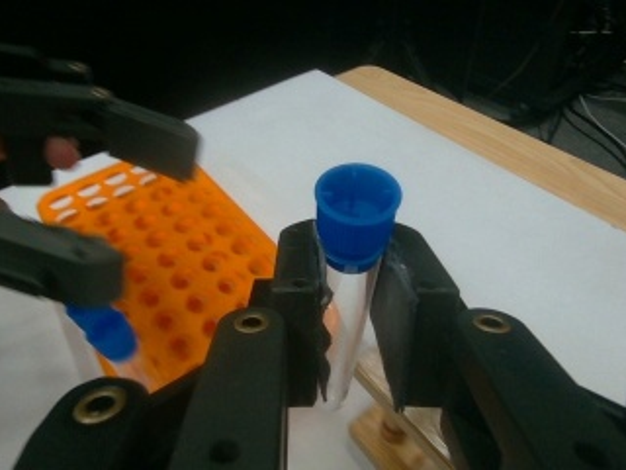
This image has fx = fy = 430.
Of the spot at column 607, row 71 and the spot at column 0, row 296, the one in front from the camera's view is the spot at column 0, row 296.
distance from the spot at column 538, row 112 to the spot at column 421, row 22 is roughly fifty-four centimetres
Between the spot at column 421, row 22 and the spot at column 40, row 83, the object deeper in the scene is the spot at column 421, row 22.
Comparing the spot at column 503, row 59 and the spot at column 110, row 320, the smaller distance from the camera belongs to the spot at column 110, row 320.
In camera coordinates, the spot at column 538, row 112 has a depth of one hundred fifty-four centimetres.
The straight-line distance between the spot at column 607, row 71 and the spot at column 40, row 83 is two hundred fifteen centimetres.
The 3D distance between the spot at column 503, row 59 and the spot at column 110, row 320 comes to one hundred fifty-four centimetres.
